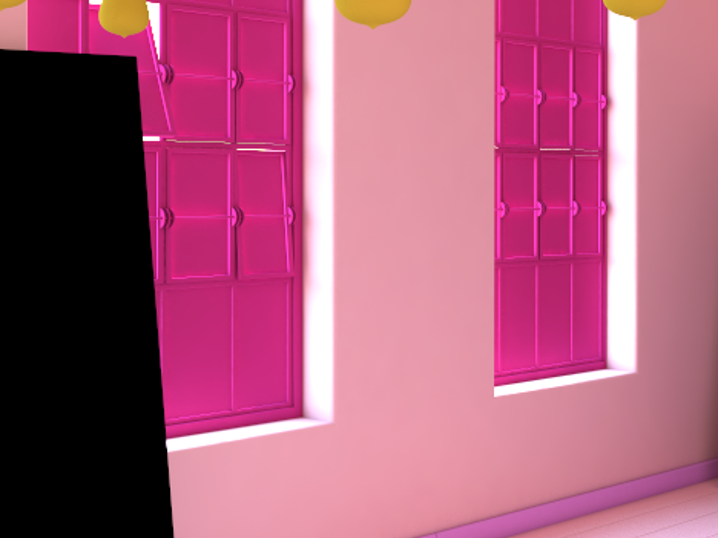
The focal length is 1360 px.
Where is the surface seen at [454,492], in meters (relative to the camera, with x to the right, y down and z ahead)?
(0.46, 1.06, 6.54)

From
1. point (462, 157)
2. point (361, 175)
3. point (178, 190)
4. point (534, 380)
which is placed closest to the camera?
point (178, 190)

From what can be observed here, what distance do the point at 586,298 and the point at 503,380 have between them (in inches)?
33.3

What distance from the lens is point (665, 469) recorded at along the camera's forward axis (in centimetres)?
782

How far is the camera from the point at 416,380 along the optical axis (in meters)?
6.32

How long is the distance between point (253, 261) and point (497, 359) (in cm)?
176

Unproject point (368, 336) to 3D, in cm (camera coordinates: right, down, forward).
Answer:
(4, 30, 609)

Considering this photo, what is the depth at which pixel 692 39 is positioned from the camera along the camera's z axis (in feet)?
25.8

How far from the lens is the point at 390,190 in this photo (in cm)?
614

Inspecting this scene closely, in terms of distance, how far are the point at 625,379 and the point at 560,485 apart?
2.51 ft

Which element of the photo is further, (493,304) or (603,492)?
(603,492)

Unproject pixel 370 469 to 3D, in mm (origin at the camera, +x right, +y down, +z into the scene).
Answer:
(52, 895, 6130)

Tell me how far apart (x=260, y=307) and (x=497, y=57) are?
2.00 metres

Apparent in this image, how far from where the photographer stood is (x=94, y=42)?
530 centimetres

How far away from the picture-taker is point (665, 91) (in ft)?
25.2

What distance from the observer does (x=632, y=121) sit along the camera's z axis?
24.7 ft

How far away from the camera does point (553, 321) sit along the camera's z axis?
739 centimetres

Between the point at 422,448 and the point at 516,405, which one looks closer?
the point at 422,448

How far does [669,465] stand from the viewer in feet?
25.8

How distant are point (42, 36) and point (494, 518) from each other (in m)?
3.25

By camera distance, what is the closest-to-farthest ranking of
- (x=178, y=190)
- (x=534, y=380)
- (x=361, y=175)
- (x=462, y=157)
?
(x=178, y=190)
(x=361, y=175)
(x=462, y=157)
(x=534, y=380)

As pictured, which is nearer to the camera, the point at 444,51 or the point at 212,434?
the point at 212,434

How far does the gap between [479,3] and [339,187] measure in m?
1.29
